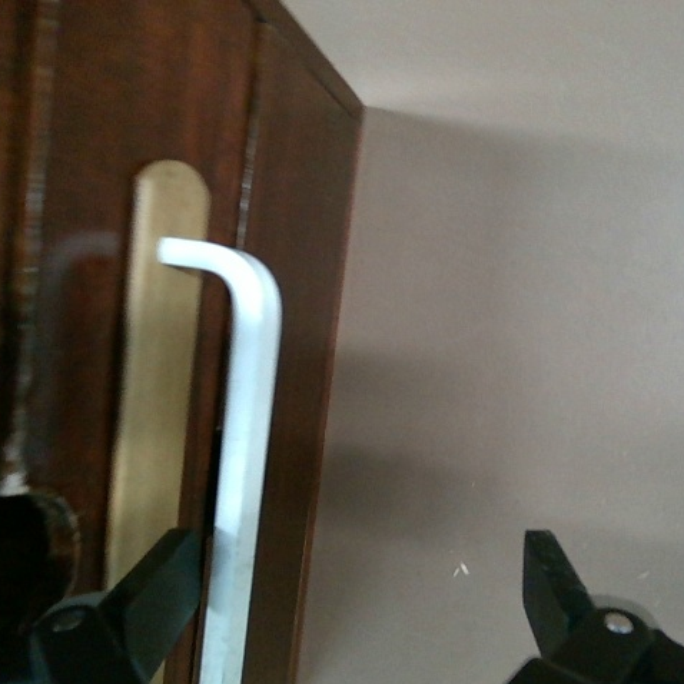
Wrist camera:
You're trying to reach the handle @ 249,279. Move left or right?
Pretty sure it's left.

